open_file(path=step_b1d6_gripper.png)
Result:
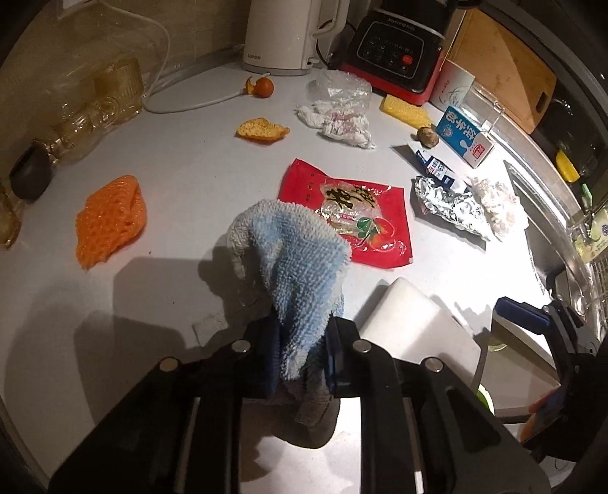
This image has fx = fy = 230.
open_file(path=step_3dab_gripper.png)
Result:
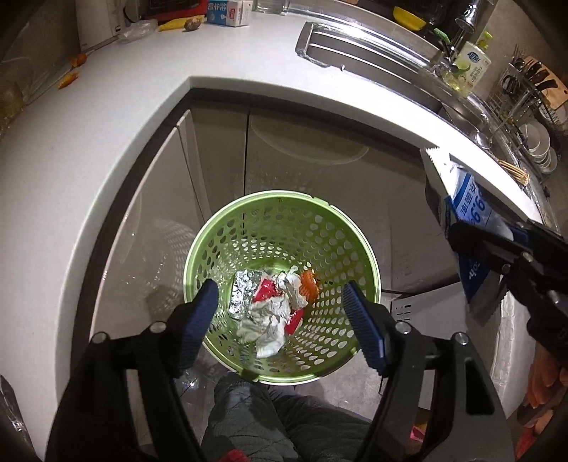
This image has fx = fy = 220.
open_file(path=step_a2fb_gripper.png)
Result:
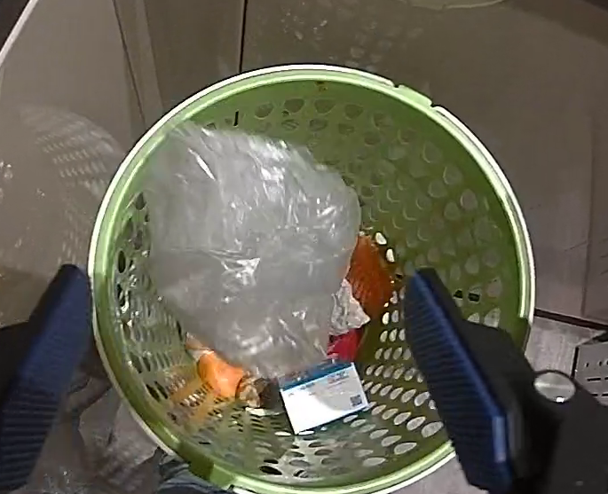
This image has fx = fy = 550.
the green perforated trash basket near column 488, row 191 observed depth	34.5 centimetres.
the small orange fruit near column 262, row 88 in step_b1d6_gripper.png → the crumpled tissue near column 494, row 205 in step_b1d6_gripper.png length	37.3 centimetres.
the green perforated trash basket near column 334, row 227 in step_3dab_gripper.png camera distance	34.1 centimetres.
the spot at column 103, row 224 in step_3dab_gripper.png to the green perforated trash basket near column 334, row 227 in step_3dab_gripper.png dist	30.8 centimetres.
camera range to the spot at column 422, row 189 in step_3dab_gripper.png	30.1 centimetres.
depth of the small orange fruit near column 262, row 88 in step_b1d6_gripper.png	28.3 centimetres.
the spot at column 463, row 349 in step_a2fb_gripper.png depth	9.6 centimetres.
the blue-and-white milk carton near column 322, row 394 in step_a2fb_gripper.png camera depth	43.9 centimetres.
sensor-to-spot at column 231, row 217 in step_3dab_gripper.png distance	31.1 centimetres.
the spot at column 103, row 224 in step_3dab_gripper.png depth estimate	12.7 centimetres.
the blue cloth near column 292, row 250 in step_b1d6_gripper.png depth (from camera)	10.1 centimetres.
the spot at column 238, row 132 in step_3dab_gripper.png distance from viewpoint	27.4 centimetres.
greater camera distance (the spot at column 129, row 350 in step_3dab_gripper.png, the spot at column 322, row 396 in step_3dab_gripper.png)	The spot at column 322, row 396 in step_3dab_gripper.png.
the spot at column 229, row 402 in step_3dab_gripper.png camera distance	36.7 centimetres.
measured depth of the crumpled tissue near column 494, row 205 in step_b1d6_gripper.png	23.7 centimetres.
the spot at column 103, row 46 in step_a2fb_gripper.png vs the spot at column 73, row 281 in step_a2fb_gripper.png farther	The spot at column 103, row 46 in step_a2fb_gripper.png.
